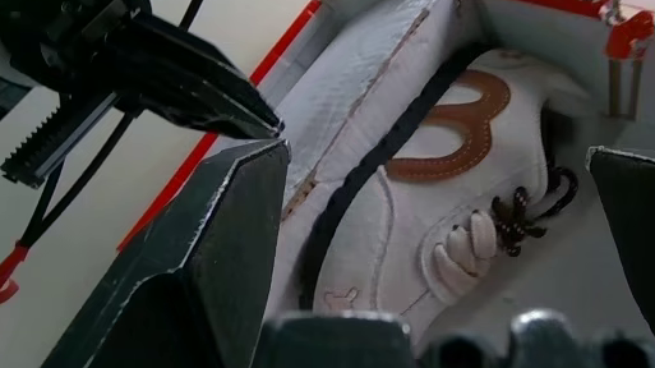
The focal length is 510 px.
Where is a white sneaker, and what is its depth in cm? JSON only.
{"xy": [418, 237], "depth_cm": 18.2}
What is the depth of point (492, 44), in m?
0.23
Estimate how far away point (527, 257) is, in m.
0.20
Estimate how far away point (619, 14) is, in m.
0.17
